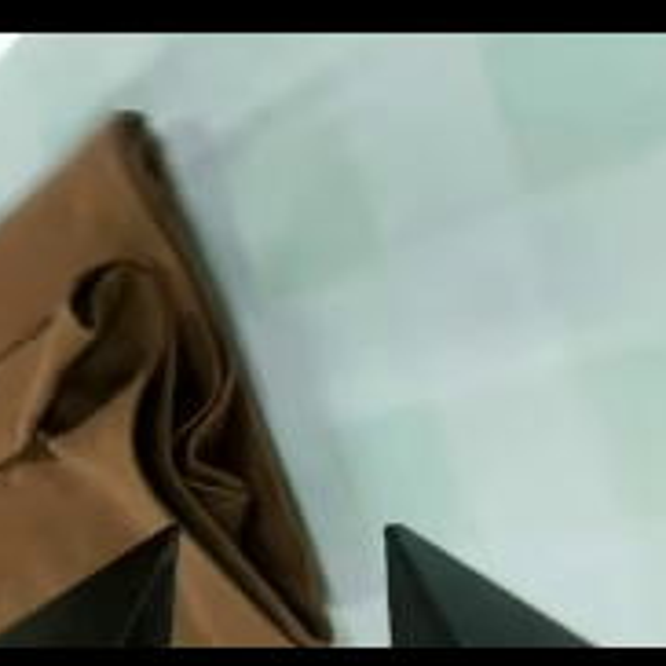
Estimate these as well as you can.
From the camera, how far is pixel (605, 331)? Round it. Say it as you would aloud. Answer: Twenty centimetres.
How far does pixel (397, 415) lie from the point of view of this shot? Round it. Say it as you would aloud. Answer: Twenty-four centimetres.
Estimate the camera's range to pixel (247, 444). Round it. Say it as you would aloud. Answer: Twenty-seven centimetres.
